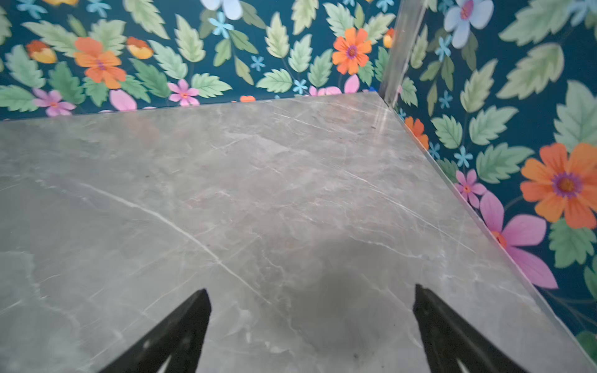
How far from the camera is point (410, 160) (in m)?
0.345

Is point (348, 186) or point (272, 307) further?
point (348, 186)

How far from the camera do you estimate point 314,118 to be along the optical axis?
1.370 feet

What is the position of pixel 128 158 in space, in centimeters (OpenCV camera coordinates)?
(-29.6, -3.3, 33.5)

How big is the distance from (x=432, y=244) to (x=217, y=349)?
0.811ft

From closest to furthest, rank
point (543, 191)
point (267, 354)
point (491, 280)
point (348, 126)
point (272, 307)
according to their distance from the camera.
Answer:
1. point (267, 354)
2. point (272, 307)
3. point (491, 280)
4. point (543, 191)
5. point (348, 126)

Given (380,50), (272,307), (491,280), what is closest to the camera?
(272,307)

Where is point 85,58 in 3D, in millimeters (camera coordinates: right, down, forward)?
(-417, -207, 383)

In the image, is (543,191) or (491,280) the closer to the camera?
(491,280)

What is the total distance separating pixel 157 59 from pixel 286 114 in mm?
265

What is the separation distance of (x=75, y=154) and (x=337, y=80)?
50.3cm

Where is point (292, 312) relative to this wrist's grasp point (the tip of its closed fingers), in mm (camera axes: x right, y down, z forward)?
(-19, 71, 109)

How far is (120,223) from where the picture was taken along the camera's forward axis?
0.261 meters

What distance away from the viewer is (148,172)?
31.7 cm

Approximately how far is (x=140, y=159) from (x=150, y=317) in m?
0.238

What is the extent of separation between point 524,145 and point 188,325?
0.379 meters

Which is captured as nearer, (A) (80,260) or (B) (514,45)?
(A) (80,260)

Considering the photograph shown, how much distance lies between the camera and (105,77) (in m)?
0.407

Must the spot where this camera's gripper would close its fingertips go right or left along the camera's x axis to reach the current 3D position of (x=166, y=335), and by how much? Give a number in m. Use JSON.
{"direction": "left", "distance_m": 0.046}

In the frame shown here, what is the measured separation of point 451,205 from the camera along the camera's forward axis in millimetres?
290

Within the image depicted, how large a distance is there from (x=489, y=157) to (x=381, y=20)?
32.1 cm

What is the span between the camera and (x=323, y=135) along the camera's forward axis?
384mm

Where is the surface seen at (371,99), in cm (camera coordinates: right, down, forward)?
(13.0, -16.8, 46.8)

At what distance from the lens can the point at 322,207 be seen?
283mm

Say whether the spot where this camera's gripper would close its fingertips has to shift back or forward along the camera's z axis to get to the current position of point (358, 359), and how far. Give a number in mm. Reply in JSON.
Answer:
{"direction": "forward", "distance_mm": 88}

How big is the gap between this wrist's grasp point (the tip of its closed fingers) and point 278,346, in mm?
132

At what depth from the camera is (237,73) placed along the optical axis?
0.445m
